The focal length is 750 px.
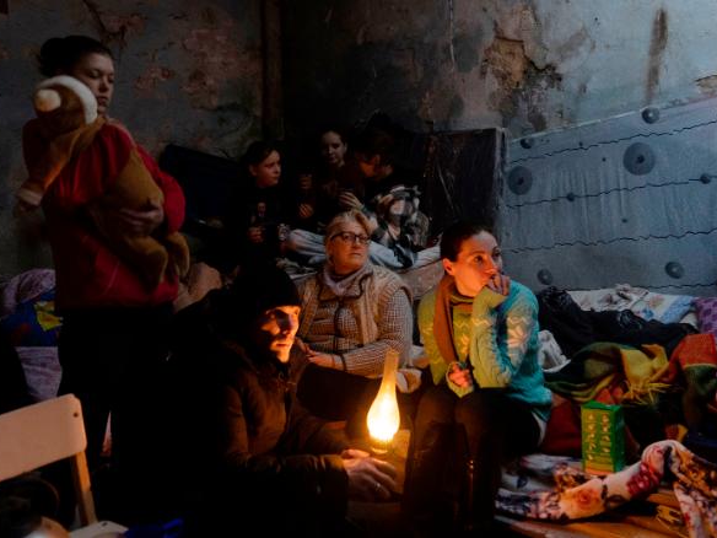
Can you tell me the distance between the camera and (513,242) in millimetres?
5482

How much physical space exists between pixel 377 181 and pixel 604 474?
313cm

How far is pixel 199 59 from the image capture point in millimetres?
6437

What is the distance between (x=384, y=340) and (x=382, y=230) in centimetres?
157

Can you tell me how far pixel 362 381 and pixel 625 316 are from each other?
170 centimetres

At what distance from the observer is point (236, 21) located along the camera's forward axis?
673 cm

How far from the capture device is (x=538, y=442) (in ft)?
10.6

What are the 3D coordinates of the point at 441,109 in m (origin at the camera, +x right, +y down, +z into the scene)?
(0.65, -1.26, 5.96)

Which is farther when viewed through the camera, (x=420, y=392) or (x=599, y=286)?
(x=599, y=286)

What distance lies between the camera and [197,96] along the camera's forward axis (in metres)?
6.42

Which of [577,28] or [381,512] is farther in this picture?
[577,28]

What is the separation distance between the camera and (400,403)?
3.71m

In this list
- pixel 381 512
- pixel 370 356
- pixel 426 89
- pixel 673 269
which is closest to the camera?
pixel 381 512

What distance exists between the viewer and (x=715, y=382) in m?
3.18

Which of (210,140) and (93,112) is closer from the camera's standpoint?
(93,112)

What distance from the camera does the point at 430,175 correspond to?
5599 mm

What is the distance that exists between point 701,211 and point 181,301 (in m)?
3.37

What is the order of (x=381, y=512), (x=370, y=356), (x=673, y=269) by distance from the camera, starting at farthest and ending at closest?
(x=673, y=269)
(x=370, y=356)
(x=381, y=512)

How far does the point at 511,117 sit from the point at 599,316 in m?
1.80

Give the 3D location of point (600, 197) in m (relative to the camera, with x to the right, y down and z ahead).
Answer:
(1.61, -0.48, 5.02)

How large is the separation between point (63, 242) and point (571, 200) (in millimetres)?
3686

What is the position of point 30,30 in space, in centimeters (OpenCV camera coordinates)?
(-239, -174, 542)

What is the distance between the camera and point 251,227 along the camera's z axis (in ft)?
18.4
